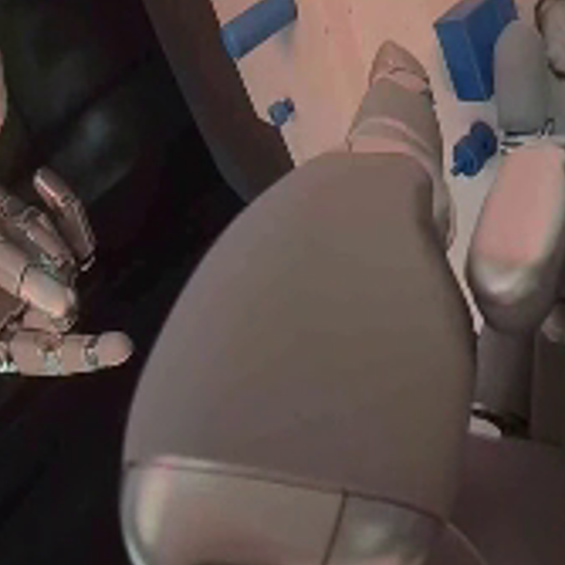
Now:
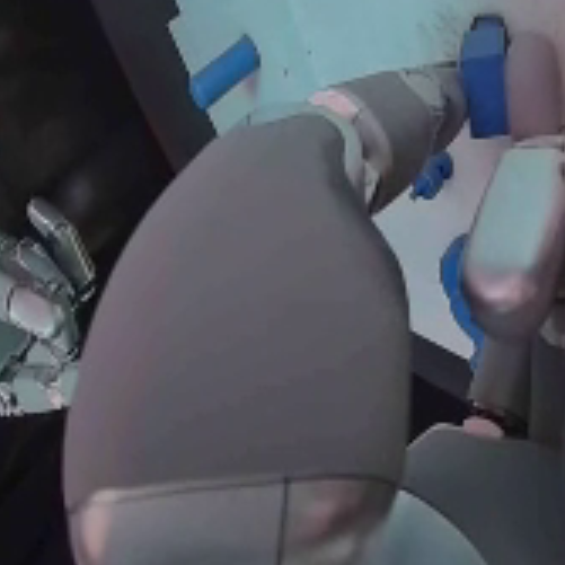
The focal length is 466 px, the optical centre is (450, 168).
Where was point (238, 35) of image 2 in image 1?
out of view
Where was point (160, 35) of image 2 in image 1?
out of view
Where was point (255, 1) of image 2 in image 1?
out of view
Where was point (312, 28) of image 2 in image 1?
out of view
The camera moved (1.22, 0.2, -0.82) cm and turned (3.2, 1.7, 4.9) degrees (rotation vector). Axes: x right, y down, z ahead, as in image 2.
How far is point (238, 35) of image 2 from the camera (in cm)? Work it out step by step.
Match in image 1: out of view, so can't triangulate
Depth by eye: about 23.2 cm
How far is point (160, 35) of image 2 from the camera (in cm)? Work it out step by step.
Match in image 1: out of view, so can't triangulate
Depth by eye: about 35.8 cm
